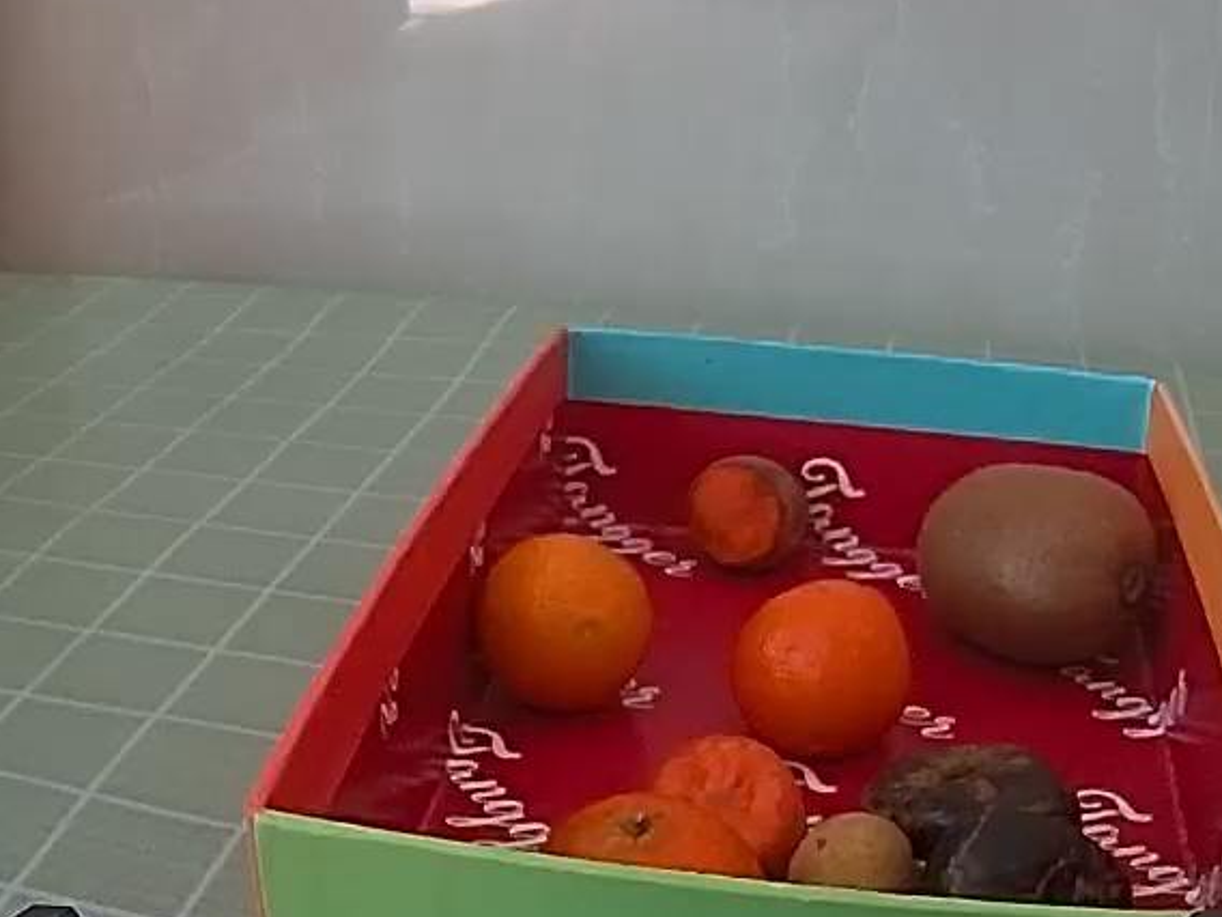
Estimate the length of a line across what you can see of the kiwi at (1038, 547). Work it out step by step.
Physical size ≈ 4.9 cm
Opposite edges: (1038, 463), (1038, 670)
Size in the image = 670 − 463 = 207 px
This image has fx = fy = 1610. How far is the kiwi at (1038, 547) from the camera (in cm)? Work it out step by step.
Distance = focal length × physical size ÷ size in the image = 1610 × 4.9 ÷ 207 = 38.1 cm
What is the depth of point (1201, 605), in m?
0.335
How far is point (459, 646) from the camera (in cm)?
34.8
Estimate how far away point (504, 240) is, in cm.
68.0
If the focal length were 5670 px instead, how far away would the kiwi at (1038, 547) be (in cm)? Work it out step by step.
Distance = focal length × physical size ÷ size in the image = 5670 × 4.9 ÷ 207 = 134.2 cm
